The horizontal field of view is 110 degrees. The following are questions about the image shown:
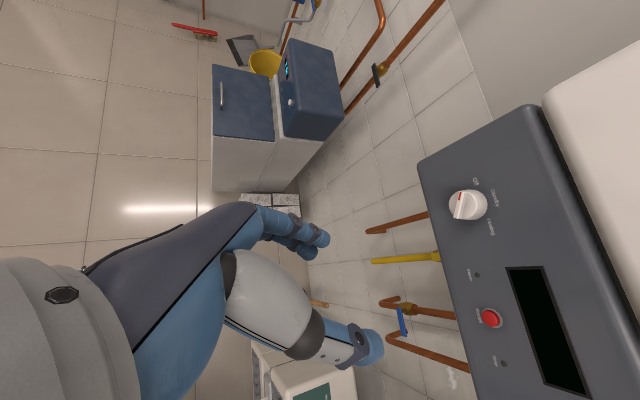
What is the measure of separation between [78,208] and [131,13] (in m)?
1.308

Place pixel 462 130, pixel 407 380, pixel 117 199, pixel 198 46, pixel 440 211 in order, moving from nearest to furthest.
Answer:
pixel 440 211
pixel 462 130
pixel 407 380
pixel 117 199
pixel 198 46

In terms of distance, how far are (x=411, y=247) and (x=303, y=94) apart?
61.8 centimetres

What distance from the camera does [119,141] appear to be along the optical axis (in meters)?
1.231

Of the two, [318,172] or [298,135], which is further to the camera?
[318,172]

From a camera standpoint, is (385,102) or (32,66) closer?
(385,102)

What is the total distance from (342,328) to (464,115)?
0.644 meters

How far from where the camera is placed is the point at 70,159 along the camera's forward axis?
3.678 feet

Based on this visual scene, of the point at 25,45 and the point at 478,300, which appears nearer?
the point at 478,300

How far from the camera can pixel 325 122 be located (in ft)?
2.735

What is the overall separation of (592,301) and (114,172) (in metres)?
1.647

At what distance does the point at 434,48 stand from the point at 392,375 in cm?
105.7

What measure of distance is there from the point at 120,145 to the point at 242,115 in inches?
33.52

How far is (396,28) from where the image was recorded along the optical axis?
0.769m

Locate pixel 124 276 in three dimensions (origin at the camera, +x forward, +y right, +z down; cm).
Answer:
(5.3, -4.6, 1.8)

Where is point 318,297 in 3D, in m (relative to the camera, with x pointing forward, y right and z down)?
(1.329, -0.009, 0.571)

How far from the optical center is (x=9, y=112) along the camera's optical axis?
107.6cm

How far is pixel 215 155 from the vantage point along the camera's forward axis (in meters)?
0.956

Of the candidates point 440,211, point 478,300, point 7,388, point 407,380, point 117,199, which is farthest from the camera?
point 117,199

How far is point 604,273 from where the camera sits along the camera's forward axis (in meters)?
0.181

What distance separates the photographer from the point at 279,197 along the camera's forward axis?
1318mm

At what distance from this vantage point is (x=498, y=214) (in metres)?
0.244

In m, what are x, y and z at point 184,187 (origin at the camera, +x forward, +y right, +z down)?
(1.300, -0.777, -0.072)
